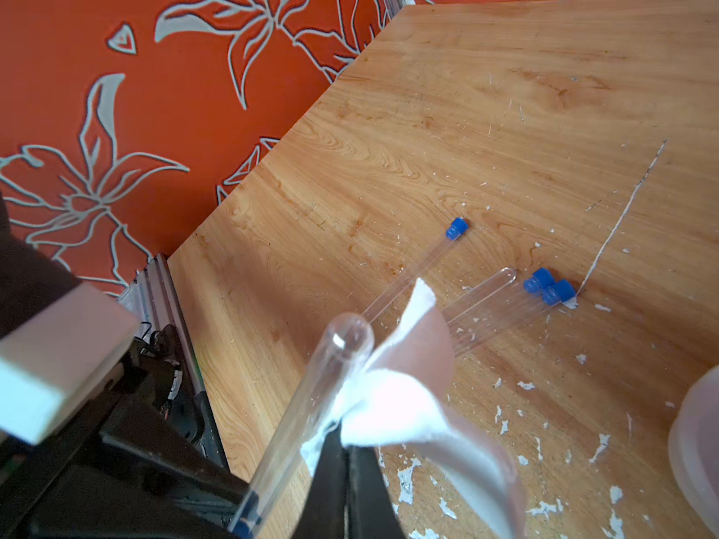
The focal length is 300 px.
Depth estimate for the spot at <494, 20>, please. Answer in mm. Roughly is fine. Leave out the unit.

483

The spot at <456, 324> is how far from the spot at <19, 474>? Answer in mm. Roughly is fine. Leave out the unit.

287

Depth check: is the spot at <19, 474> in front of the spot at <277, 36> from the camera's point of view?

yes

